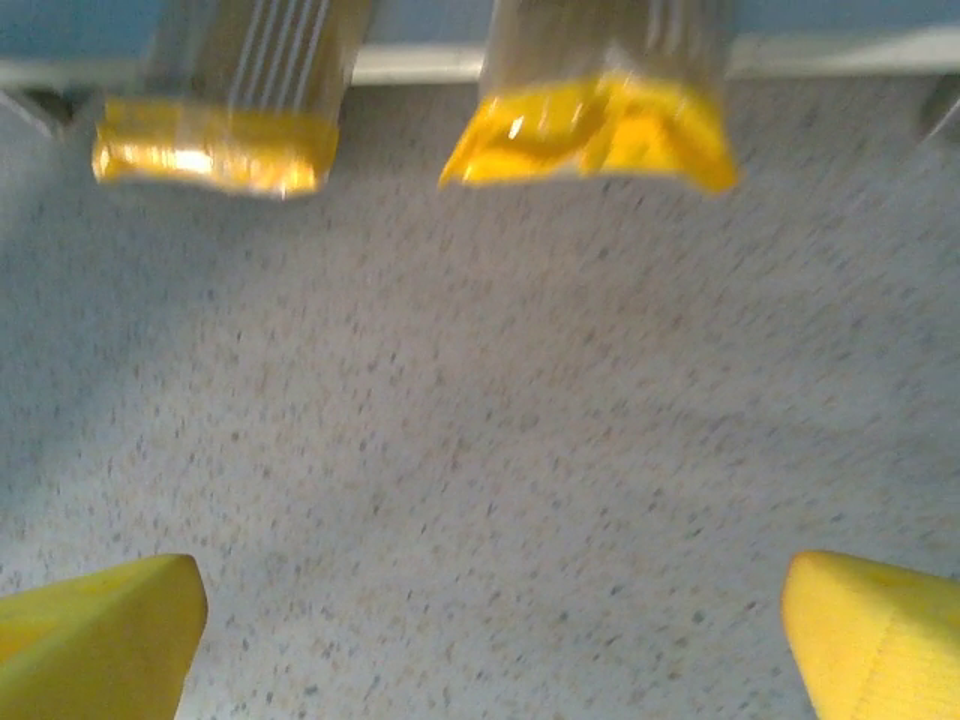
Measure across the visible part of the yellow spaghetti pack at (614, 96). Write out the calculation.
Actual size: about 6.6 cm
Endpoints: (483, 96), (719, 96)
Apparent size = 719 - 483 = 236 px
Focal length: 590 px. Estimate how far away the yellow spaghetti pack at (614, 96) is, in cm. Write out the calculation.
Depth = focal length * actual size / apparent size = 590 * 6.6 / 236 = 16.5 cm
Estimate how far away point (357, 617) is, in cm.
22.9
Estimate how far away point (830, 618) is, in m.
0.082
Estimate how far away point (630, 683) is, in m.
0.202
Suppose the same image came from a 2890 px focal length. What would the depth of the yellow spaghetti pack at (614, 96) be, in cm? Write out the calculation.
Depth = focal length * actual size / apparent size = 2890 * 6.6 / 236 = 80.8 cm
